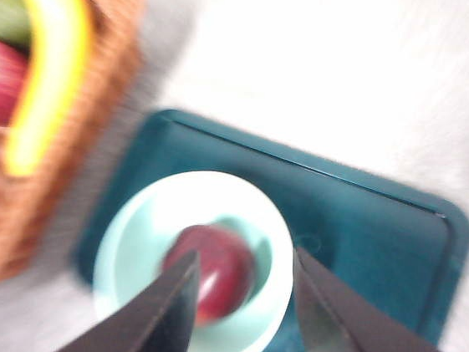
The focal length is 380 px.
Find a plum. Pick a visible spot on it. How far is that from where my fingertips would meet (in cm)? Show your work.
Where the fingertips would meet: pixel (246, 261), depth: about 12.3 cm
Plum: pixel (213, 272), depth: about 22.5 cm
Ahead = object depth - fingertip depth = 22.5 - 12.3 = 10.2 cm
Right of the fingertips: about -1.9 cm
Down from the fingertips: about 3.1 cm
Distance = sqrt(ahead^2 + right^2 + down^2) = sqrt(10.2^2 + (-1.9)^2 + 3.1^2) = 10.8 cm
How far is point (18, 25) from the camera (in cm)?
31.7
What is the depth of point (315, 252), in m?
0.266
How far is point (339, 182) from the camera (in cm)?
27.6
